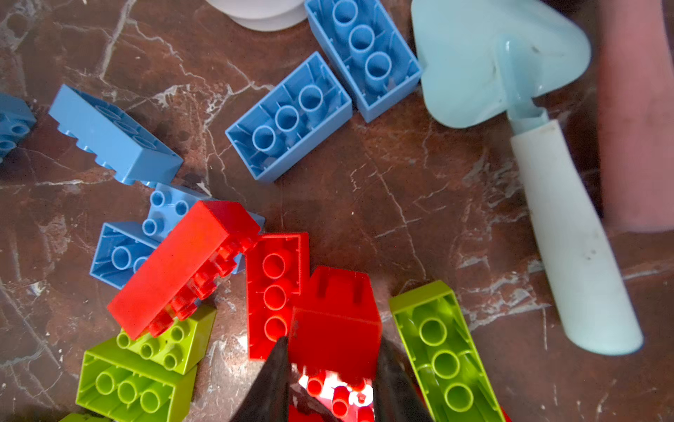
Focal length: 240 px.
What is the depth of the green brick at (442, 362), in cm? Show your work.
Real size ≈ 3.2 cm
Edge pixels: (414, 374), (476, 348)
Size in the image = √((476 − 414)² + (374 − 348)²) = 67 px
Depth = focal length × real size ÷ size in the image = 240 × 3.2 ÷ 67 = 11.5 cm
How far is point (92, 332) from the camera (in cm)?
17.2
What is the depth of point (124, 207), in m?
0.167
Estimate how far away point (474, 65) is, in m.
0.111
